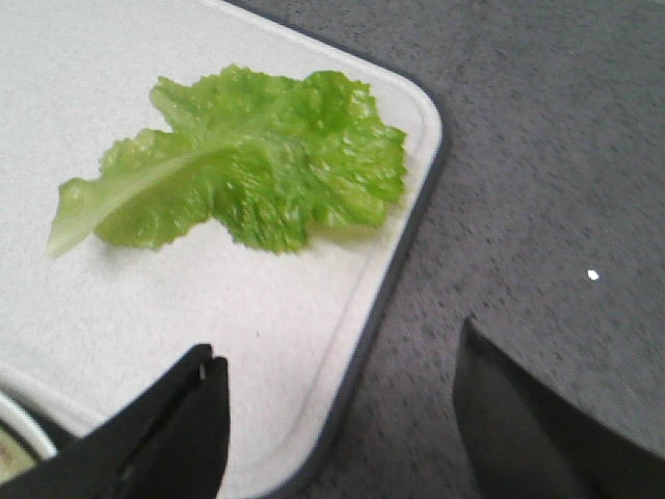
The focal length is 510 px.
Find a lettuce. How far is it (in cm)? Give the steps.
Position in the image: (249, 171)
Edges: (100, 160), (404, 158)
Size in the image = sqrt((404 - 100)^2 + (160 - 158)^2) = 304 px
True size: about 13.9 cm
Depth = focal length * true size / size in the image = 510 * 13.9 / 304 = 23.3 cm
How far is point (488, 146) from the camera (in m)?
0.30
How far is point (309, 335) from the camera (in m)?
0.22
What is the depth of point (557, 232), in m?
0.28
